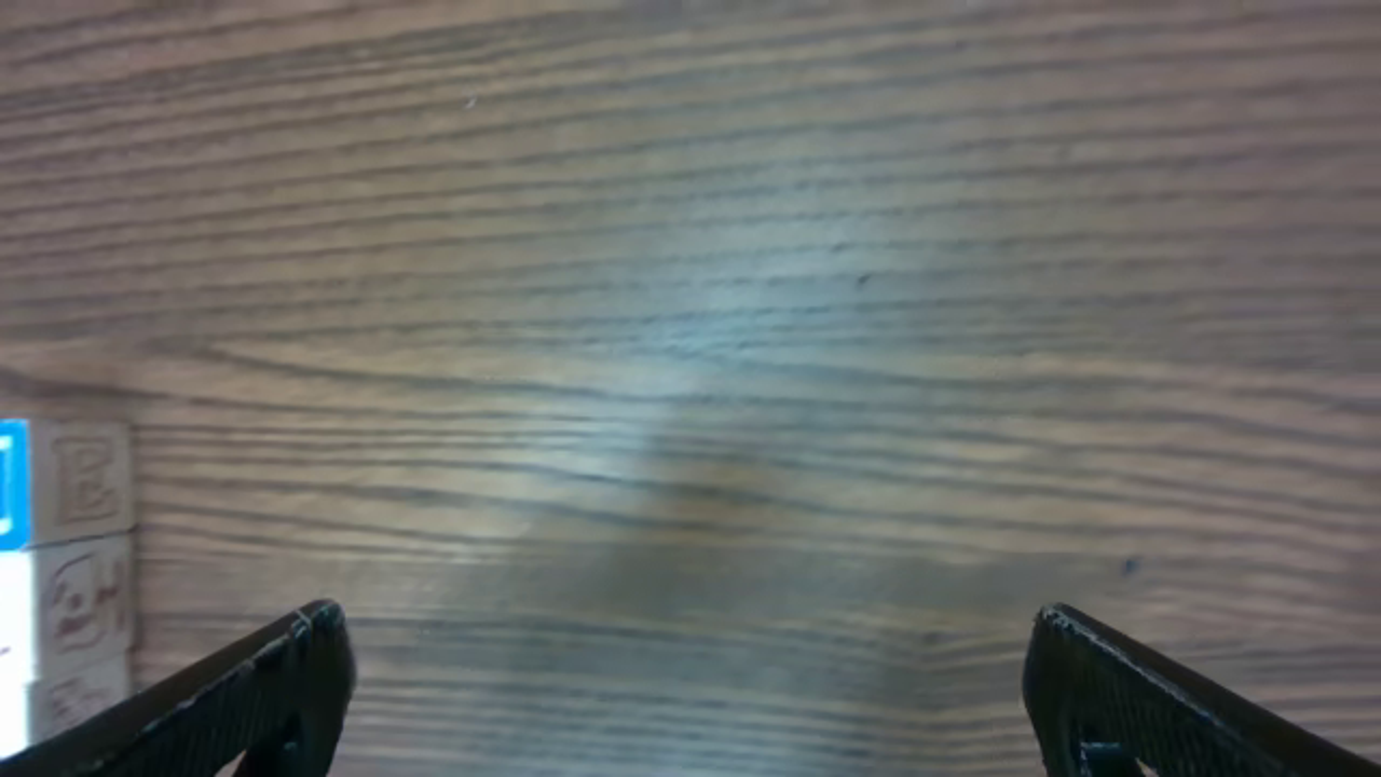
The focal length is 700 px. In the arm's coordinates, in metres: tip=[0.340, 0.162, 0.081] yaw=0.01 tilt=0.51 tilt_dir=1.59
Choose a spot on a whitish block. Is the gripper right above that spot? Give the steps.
Whitish block: pixel (70, 581)
Going straight down, the gripper lands at: (686, 548)
Offset right in the image ≈ -0.150 m
Offset up in the image ≈ -0.007 m
Image right, in the arm's axes = (cos(yaw), sin(yaw)) = (cos(0.01), sin(0.01)) = (1.000, 0.010)
Image up, in the arm's axes = (-sin(yaw), cos(yaw)) = (-0.010, 1.000)
Move = offset right × image right + offset up × image up = -0.150 × (1.000, 0.010) + (-0.007) × (-0.010, 1.000) = (-0.150, -0.009) m
Target = tip + move = (0.340, 0.162) + (-0.150, -0.009) = (0.190, 0.153) m
Distance to move = √((-0.150)² + (-0.009)²) = 0.150 m
Lined up (within 0.02 m)? 0.150 ≥ 0.02, so no
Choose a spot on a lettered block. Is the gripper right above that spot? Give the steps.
Lettered block: pixel (65, 456)
Going straight down, the gripper lands at: (686, 548)
Offset right in the image ≈ -0.152 m
Offset up in the image ≈ 0.023 m
Image right, in the arm's axes = (cos(yaw), sin(yaw)) = (cos(0.01), sin(0.01)) = (1.000, 0.010)
Image up, in the arm's axes = (-sin(yaw), cos(yaw)) = (-0.010, 1.000)
Move = offset right × image right + offset up × image up = -0.152 × (1.000, 0.010) + 0.023 × (-0.010, 1.000) = (-0.152, 0.021) m
Target = tip + move = (0.340, 0.162) + (-0.152, 0.021) = (0.188, 0.183) m
Distance to move = √((-0.152)² + 0.021²) = 0.153 m
Lined up (within 0.02 m)? 0.153 ≥ 0.02, so no
